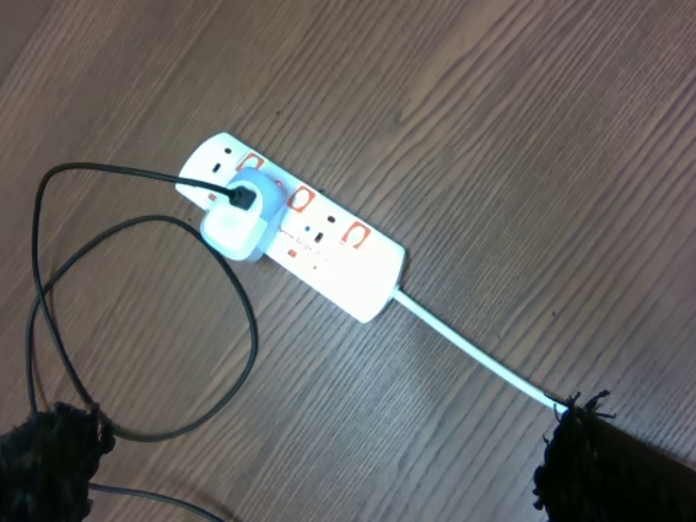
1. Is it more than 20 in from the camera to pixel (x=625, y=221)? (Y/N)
N
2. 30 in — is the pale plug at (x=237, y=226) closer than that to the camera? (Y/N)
Y
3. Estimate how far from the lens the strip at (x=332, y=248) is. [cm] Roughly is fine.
37
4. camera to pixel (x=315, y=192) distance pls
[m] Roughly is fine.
0.38
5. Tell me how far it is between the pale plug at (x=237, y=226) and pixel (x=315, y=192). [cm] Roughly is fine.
7
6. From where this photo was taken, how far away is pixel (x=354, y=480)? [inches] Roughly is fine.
15
